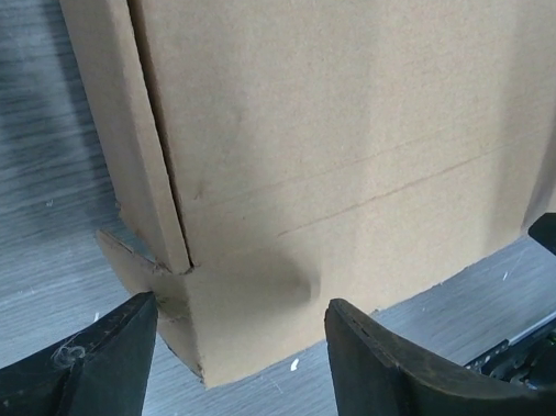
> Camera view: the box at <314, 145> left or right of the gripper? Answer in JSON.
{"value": "right"}
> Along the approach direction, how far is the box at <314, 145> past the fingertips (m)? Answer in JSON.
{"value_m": 0.021}
